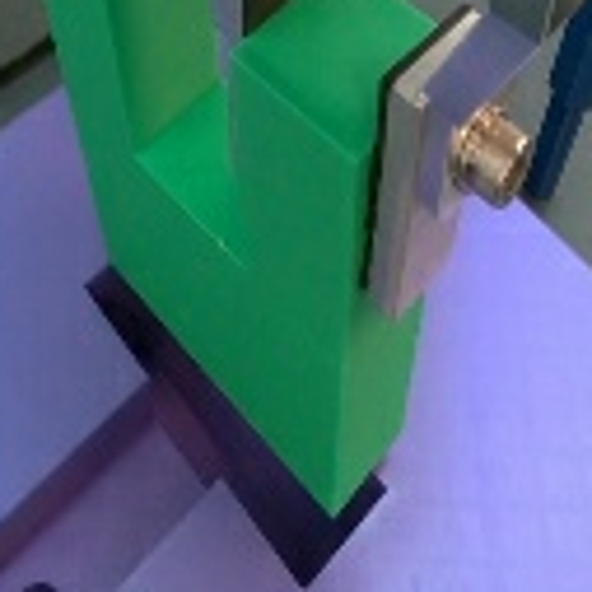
Nearer to camera: the surface at (151, 44), or the surface at (529, 351)?
[A] the surface at (529, 351) [B] the surface at (151, 44)
B
Is the separation between the surface at (398, 76) and the camera under 0.07 meters?
[A] Yes [B] No
B
Let me know the depth of the surface at (473, 249).
[A] 0.123 meters [B] 0.253 meters
B
Estimate the camera's range to the surface at (333, 48).
[A] 0.130 meters [B] 0.079 meters
A
